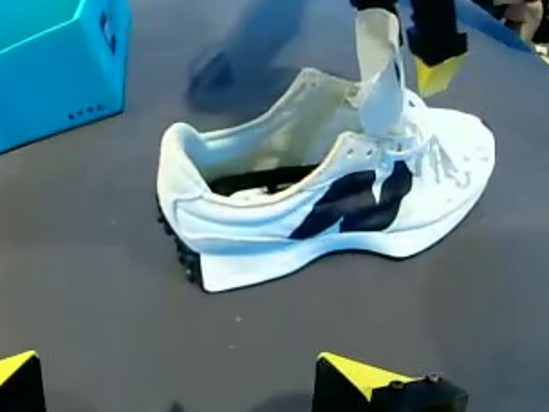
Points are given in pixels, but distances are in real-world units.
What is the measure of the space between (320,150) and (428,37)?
13.7 centimetres

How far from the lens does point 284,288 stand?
11.33 inches

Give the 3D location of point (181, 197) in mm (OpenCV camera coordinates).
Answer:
(-56, -5, 227)

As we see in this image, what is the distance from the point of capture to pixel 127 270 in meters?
0.30

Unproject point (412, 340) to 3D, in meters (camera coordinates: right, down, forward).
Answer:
(0.105, 0.094, 0.255)

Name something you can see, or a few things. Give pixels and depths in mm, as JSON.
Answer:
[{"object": "shoe", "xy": [329, 179], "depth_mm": 237}, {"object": "tongue", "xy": [385, 84], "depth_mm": 212}]

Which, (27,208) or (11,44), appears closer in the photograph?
(27,208)

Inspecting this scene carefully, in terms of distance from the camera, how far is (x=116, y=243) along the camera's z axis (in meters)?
0.32

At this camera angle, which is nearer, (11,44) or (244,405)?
(244,405)

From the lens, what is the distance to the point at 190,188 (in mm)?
224

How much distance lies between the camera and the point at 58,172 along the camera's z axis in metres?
0.39

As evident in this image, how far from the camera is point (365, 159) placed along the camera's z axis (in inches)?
9.45

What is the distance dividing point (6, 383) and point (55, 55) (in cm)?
39.2

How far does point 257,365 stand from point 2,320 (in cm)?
23.7

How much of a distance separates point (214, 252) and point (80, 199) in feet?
0.62

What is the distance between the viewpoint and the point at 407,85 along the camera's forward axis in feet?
1.41

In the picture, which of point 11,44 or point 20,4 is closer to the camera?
point 20,4

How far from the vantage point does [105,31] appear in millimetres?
432
